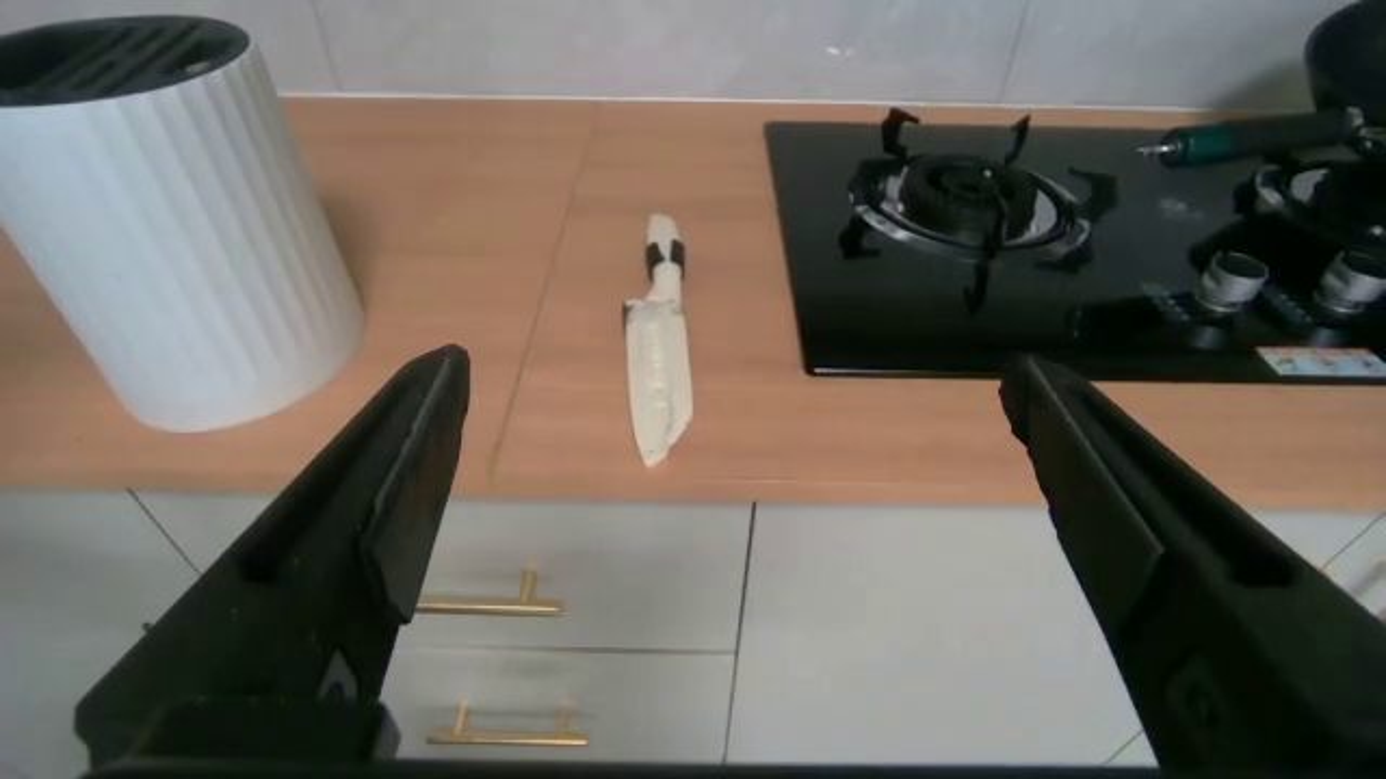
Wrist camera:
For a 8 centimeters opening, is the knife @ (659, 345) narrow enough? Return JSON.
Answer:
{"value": true}
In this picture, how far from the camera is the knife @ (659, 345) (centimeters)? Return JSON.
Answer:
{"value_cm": 48.8}
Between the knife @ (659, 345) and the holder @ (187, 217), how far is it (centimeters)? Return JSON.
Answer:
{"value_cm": 28.0}
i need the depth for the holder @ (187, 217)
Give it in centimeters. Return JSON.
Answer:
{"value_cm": 37.9}
